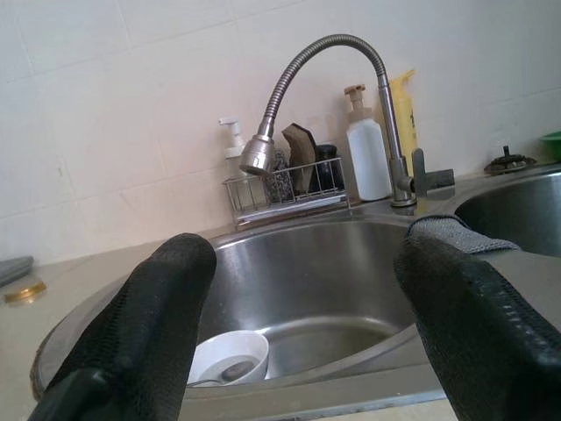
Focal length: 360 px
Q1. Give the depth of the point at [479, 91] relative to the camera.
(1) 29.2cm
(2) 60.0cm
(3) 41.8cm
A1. 2

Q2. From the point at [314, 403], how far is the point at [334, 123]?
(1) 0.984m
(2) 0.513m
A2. 2

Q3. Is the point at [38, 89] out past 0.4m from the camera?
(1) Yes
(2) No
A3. 1

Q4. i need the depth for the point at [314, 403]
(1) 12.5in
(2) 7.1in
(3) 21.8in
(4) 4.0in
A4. 2

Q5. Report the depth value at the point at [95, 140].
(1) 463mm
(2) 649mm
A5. 2

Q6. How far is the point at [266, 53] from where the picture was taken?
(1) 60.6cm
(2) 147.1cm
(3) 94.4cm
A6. 1

